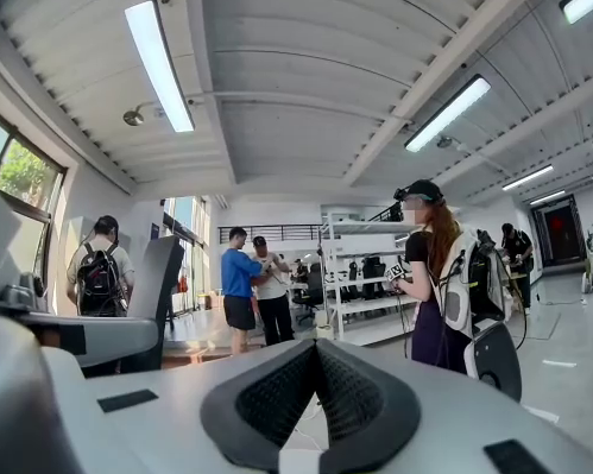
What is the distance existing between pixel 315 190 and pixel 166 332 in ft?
12.666

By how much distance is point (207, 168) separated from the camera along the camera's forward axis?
2670 mm

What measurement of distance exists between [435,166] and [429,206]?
300.4 cm

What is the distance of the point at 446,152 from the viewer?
2.295m

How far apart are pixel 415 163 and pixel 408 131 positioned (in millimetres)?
953

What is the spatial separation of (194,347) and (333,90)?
3656 millimetres

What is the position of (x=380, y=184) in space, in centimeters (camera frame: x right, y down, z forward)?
(168.5, -109.5, 336.4)

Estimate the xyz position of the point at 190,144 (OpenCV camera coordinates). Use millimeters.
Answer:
(-1385, -1219, 2099)

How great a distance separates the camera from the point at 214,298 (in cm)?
607.8

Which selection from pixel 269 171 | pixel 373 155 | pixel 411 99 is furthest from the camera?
pixel 269 171

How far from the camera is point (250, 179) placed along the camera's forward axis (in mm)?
2936

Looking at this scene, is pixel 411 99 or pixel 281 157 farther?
pixel 281 157

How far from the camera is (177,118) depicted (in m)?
1.328

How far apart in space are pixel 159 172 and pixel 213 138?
1.246 meters

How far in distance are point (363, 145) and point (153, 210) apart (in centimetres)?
424.4

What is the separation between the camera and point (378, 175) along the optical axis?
10.311ft

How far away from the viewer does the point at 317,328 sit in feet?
7.717

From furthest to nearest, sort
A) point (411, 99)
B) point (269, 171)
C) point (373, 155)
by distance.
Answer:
point (269, 171), point (373, 155), point (411, 99)

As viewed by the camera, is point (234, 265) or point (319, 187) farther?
point (319, 187)

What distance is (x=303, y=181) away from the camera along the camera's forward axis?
3093 mm

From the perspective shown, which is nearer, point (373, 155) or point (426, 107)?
point (426, 107)

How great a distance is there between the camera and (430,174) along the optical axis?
296.0cm

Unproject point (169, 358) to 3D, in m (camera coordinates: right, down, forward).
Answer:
(-1.756, 1.554, 1.849)
